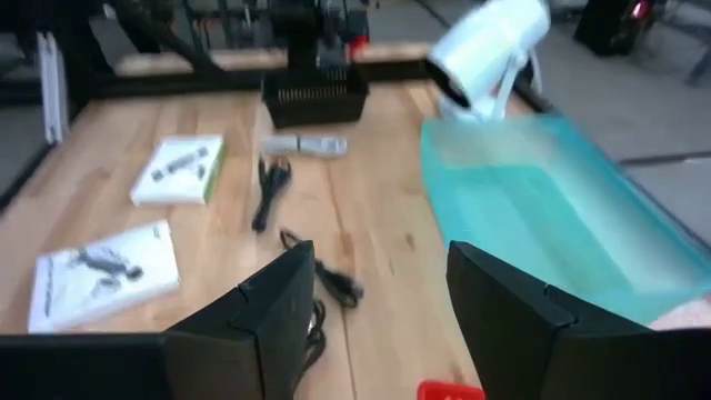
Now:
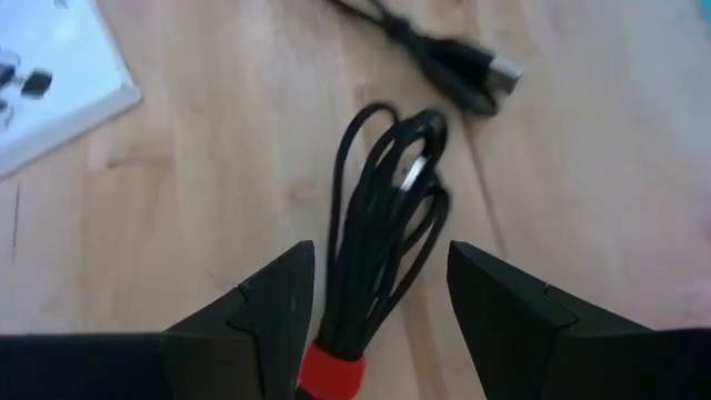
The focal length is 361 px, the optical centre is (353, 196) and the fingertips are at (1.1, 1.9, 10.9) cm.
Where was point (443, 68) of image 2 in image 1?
[332, 284]
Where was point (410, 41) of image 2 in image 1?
[320, 271]
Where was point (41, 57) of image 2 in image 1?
[140, 261]
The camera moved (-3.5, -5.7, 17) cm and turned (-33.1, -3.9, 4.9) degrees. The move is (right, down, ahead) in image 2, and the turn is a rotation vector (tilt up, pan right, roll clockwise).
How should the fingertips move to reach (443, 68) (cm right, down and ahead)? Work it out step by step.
Match in image 1: (332, 284)
Lens distortion: small
Corrected for the turn = (332, 284) rotated by (33.1, 3.9, -4.9) degrees = (355, 70)
Parallax in x = 355 - 443 = -88 px
Pixels from centre = 355 - 353 = 2 px
Depth = (focal length * move right - pixels from centre * move ahead) / parallax = (361 * (-3.5) - 2 * 17) / (-88) = (-1263.5 - 34) / (-88) = -1297.5 / (-88) = 14.7 cm
Right of the camera = (x - centre x) * depth / focal length = (443 - 353) * 14.7 / 361 = 3.7 cm
Down from the camera = (y - centre y) * depth / focal length = (68 - 196) * 14.7 / 361 = -5.2 cm
Offset = (right, down, depth) - fingertips = (3.7, -5.2, 14.7) - (1.1, 1.9, 10.9) = (2.6, -7.1, 3.8) cm
If I closed now, would that point be between the fingertips? no
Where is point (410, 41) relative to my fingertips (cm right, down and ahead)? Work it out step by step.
Match in image 1: (320, 271)
Lens distortion: small
Corrected for the turn = (320, 271) rotated by (33.1, 3.9, -4.9) degrees = (342, 57)
Parallax in x = 342 - 410 = -68 px
Pixels from centre = 342 - 353 = -11 px
Depth = (focal length * move right - pixels from centre * move ahead) / parallax = (361 * (-3.5) - (-11) * 17) / (-68) = (-1263.5 - (-187)) / (-68) = -1076.5 / (-68) = 15.8 cm
Right of the camera = (x - centre x) * depth / focal length = (410 - 353) * 15.8 / 361 = 2.5 cm
Down from the camera = (y - centre y) * depth / focal length = (41 - 196) * 15.8 / 361 = -6.8 cm
Offset = (right, down, depth) - fingertips = (2.5, -6.8, 15.8) - (1.1, 1.9, 10.9) = (1.4, -8.7, 4.9) cm
If I closed now, would that point be between the fingertips? no
